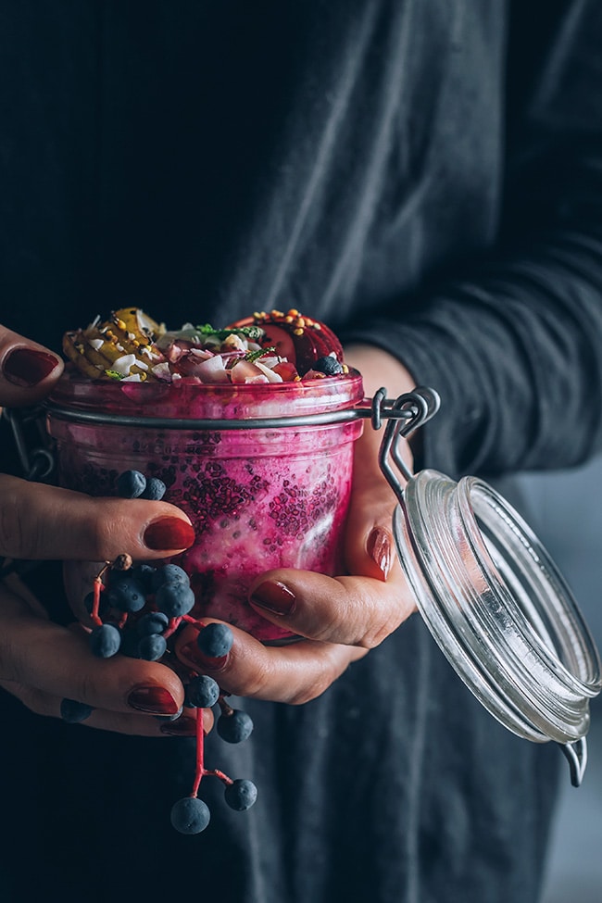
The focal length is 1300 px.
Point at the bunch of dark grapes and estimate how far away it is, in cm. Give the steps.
Pixel: (147, 637)
Endpoints: (117, 482), (208, 821)
Apparent size = √((208 - 117)² + (821 - 482)²) = 351 px
Physical size ≈ 9.3 cm
Distance = focal length · physical size / apparent size = 1300 · 9.3 / 351 = 34.4 cm
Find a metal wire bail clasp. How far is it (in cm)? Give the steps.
Pixel: (401, 429)
Endpoints: (397, 499), (413, 389)
Apparent size = √((413 - 397)² + (499 - 389)²) = 111 px
Physical size ≈ 3.1 cm
Distance = focal length · physical size / apparent size = 1300 · 3.1 / 111 = 36.3 cm
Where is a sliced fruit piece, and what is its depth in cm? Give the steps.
Pixel: (294, 337)
Endpoints: (239, 319), (342, 355)
Apparent size = √((342 - 239)² + (355 - 319)²) = 109 px
Physical size ≈ 3.2 cm
Distance = focal length · physical size / apparent size = 1300 · 3.2 / 109 = 38.2 cm
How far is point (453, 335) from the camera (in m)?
0.498
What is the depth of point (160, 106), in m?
0.467
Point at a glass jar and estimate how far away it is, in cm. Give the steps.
Pixel: (222, 472)
Endpoints: (50, 403), (344, 517)
Apparent size = √((344 - 50)² + (517 - 403)²) = 315 px
Physical size ≈ 8.6 cm
Distance = focal length · physical size / apparent size = 1300 · 8.6 / 315 = 35.5 cm
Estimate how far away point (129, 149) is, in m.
0.472
